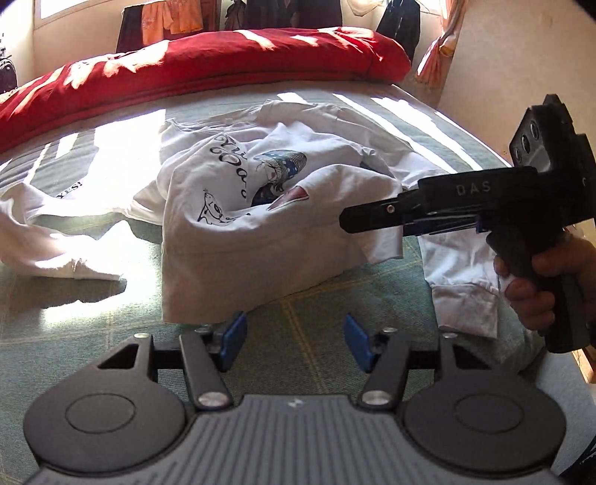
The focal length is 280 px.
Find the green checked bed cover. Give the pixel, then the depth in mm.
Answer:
[298, 335], 213 mm

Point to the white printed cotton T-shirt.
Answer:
[239, 209]

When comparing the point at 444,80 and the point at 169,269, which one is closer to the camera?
the point at 169,269

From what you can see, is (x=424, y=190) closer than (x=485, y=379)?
No

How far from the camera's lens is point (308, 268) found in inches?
9.22

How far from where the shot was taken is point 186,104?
22.14 inches

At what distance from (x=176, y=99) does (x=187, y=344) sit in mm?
710

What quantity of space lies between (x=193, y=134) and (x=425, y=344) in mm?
472

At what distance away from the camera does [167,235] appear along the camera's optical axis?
185 mm

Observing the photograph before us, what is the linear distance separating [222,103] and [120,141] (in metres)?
0.25

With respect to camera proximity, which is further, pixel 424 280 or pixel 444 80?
pixel 444 80

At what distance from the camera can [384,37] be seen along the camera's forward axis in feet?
2.61

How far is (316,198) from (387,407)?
0.598 feet

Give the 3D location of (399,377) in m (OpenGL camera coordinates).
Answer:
(0.029, -0.035, -0.067)

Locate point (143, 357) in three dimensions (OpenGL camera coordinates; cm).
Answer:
(-4.8, -3.3, -7.4)

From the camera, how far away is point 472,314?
0.24 m

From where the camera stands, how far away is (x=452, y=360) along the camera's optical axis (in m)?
0.07

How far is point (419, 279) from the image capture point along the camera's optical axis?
26.7 cm

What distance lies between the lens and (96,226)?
273 millimetres
